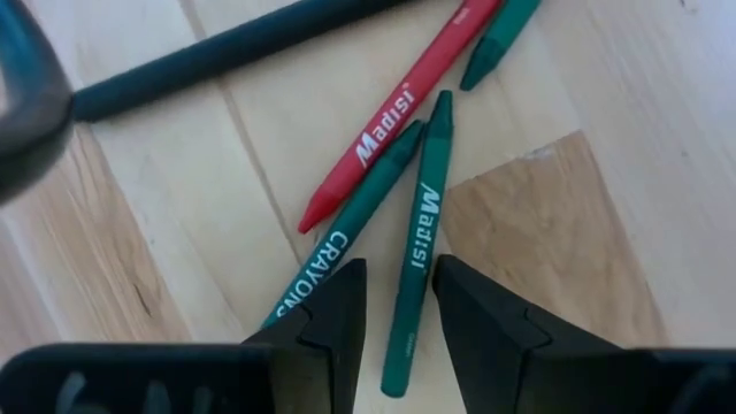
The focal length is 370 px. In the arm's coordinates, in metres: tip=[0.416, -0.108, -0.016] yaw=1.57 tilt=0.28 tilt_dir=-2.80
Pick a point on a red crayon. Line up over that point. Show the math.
Red crayon: pixel (385, 127)
Going straight down, the gripper lands at: (404, 276)
Offset right in the picture ≈ -0.005 m
Offset up in the picture ≈ 0.041 m
Picture right, in the arm's axes = (cos(yaw), sin(yaw)) = (cos(1.57), sin(1.57)) = (0.001, 1.000)
Picture up, in the arm's axes = (-sin(yaw), cos(yaw)) = (-1.000, 0.001)
Move = offset right · picture right + offset up · picture up = -0.005 · (0.001, 1.000) + 0.041 · (-1.000, 0.001) = (-0.041, -0.005) m
Goal = tip + move = (0.416, -0.108) + (-0.041, -0.005) = (0.375, -0.113) m
Distance to move = √((-0.041)² + (-0.005)²) = 0.041 m
Lined up before the move (within 0.02 m)? 0.041 ≥ 0.02, so no
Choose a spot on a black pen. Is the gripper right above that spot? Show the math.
Black pen: pixel (230, 52)
Going straight down, the gripper lands at: (404, 276)
Offset right in the picture ≈ -0.043 m
Offset up in the picture ≈ 0.060 m
Picture right, in the arm's axes = (cos(yaw), sin(yaw)) = (cos(1.57), sin(1.57)) = (0.001, 1.000)
Picture up, in the arm's axes = (-sin(yaw), cos(yaw)) = (-1.000, 0.001)
Move = offset right · picture right + offset up · picture up = -0.043 · (0.001, 1.000) + 0.060 · (-1.000, 0.001) = (-0.060, -0.043) m
Goal = tip + move = (0.416, -0.108) + (-0.060, -0.043) = (0.356, -0.151) m
Distance to move = √((-0.060)² + (-0.043)²) = 0.074 m
Lined up (within 0.02 m)? 0.074 ≥ 0.02, so no
